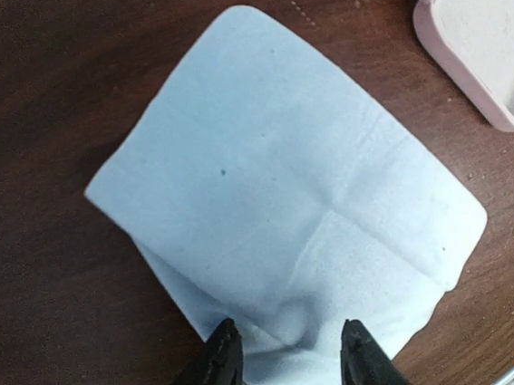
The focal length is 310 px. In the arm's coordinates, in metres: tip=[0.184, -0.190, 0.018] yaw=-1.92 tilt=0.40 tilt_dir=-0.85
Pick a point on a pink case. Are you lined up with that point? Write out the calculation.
Pink case: at (490, 15)
Going straight down, the gripper lands at: (286, 322)
Gap right in the image: about 0.090 m
Gap up in the image: about 0.123 m
Image right, in the arm's axes = (cos(yaw), sin(yaw)) = (cos(-1.92), sin(-1.92)) = (-0.342, -0.940)
Image up, in the arm's axes = (-sin(yaw), cos(yaw)) = (0.940, -0.342)
Move = gap right * image right + gap up * image up = 0.090 * (-0.342, -0.940) + 0.123 * (0.940, -0.342) = (0.085, -0.127) m
Goal = tip + move = (0.184, -0.190) + (0.085, -0.127) = (0.269, -0.317) m
Length of the move = sqrt(0.085^2 + (-0.127)^2) = 0.153 m
Lined up (within 0.02 m)? 0.153 >= 0.02, so no
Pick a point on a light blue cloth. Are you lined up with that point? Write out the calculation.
Light blue cloth: at (285, 208)
Going straight down, the gripper lands at: (286, 322)
Gap right in the image: about -0.001 m
Gap up in the image: about 0.042 m
Image right, in the arm's axes = (cos(yaw), sin(yaw)) = (cos(-1.92), sin(-1.92)) = (-0.342, -0.940)
Image up, in the arm's axes = (-sin(yaw), cos(yaw)) = (0.940, -0.342)
Move = gap right * image right + gap up * image up = -0.001 * (-0.342, -0.940) + 0.042 * (0.940, -0.342) = (0.040, -0.013) m
Goal = tip + move = (0.184, -0.190) + (0.040, -0.013) = (0.224, -0.203) m
Length of the move = sqrt(0.040^2 + (-0.013)^2) = 0.042 m
Lined up (within 0.02 m)? 0.042 >= 0.02, so no
